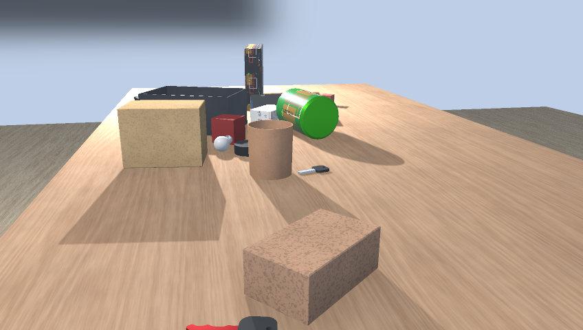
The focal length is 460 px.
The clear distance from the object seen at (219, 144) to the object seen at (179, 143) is 0.011 meters.
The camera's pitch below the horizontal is 17 degrees.
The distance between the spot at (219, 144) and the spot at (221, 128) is 0.059 meters.
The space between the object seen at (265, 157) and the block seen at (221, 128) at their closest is 0.129 meters.
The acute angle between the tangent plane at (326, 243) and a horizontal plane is 0 degrees.
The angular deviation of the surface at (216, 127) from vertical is 0 degrees.
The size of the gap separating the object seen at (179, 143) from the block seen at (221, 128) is 0.057 meters.
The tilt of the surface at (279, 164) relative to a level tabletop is 88 degrees.
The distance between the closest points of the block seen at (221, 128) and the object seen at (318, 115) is 0.078 meters.
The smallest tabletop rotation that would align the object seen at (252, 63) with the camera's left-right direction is 87 degrees.
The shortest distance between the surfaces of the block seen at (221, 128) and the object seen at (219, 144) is 0.011 meters.
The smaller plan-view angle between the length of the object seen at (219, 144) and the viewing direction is 13 degrees.
